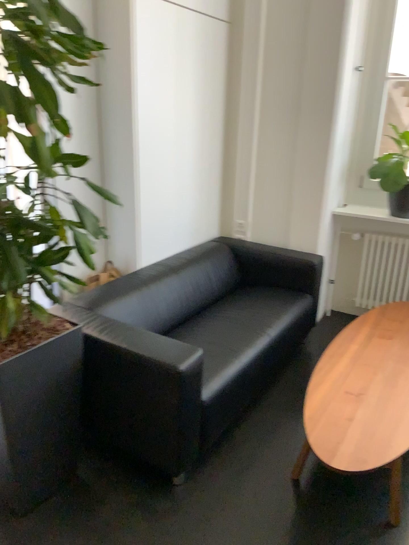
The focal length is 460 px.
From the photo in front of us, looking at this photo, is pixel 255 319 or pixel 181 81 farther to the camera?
pixel 181 81

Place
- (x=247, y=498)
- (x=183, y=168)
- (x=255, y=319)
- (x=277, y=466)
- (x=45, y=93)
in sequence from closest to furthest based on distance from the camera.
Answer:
(x=45, y=93) → (x=247, y=498) → (x=277, y=466) → (x=255, y=319) → (x=183, y=168)

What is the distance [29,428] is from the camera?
1753 millimetres

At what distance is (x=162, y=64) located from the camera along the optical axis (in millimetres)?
2676

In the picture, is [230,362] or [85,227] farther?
[230,362]

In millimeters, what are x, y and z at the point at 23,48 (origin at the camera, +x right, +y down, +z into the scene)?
(-487, -589, 1231)

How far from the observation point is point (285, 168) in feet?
10.7

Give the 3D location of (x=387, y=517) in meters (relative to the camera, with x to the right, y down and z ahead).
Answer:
(0.75, 1.02, 1.84)

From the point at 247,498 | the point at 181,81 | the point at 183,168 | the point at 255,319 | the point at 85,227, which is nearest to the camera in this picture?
the point at 85,227

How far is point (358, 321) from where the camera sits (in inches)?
109

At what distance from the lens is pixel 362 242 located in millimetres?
3555

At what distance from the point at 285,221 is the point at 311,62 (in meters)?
1.08

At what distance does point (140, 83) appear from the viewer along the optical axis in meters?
2.51

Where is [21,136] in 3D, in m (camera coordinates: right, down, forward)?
(-0.51, -0.37, 1.28)

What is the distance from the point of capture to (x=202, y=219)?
3475mm

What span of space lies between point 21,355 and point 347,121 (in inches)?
112

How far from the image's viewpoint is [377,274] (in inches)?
136

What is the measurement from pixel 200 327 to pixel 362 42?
2370mm

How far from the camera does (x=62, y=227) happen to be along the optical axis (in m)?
1.82

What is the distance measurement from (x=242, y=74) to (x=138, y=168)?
3.86 feet

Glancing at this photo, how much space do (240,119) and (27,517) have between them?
2709 millimetres

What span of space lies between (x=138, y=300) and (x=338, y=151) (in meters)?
1.99

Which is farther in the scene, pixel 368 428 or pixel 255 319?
pixel 255 319
